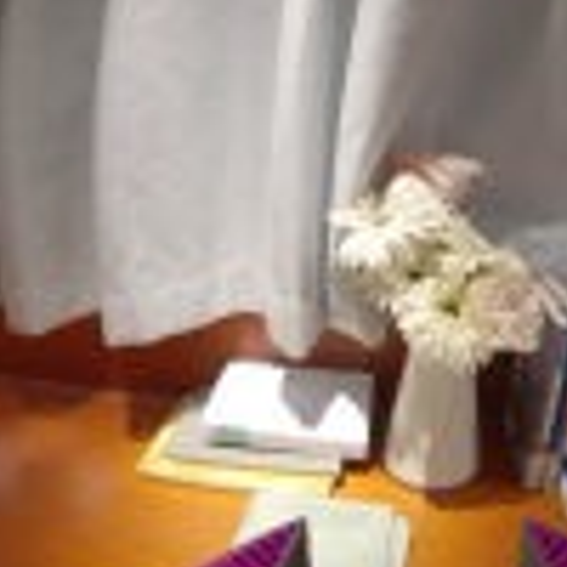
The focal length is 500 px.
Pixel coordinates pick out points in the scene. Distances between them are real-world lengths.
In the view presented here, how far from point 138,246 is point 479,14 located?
507mm

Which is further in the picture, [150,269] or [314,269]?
[150,269]

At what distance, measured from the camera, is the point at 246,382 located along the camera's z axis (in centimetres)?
71.2

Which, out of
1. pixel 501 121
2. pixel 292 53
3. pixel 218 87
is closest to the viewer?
pixel 292 53

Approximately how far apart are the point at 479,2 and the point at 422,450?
567 millimetres

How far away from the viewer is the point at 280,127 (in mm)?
508

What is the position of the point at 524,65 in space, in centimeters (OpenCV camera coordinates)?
(28.4, -28.6, 53.1)

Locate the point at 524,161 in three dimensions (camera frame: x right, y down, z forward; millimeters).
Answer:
(305, -168, 582)

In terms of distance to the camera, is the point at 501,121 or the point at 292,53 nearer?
the point at 292,53

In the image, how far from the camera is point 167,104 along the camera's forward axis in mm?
577

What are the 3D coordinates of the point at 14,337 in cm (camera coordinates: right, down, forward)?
(-57.0, 9.1, 90.9)

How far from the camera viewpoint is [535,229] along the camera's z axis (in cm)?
61.2

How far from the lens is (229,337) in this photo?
776 mm

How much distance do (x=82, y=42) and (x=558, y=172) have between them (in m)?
0.72

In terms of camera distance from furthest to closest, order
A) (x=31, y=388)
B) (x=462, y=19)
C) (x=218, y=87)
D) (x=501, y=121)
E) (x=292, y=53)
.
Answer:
(x=31, y=388) → (x=218, y=87) → (x=501, y=121) → (x=462, y=19) → (x=292, y=53)

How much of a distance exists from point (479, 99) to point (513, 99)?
4.4 cm

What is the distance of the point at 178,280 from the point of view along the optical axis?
0.65 m

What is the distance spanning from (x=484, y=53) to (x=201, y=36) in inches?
14.02

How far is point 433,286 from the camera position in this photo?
467 millimetres

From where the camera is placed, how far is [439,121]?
1.908 feet

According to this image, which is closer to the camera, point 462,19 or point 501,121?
point 462,19

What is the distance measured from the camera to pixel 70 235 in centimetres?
71.2

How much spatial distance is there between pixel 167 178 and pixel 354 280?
0.885 feet
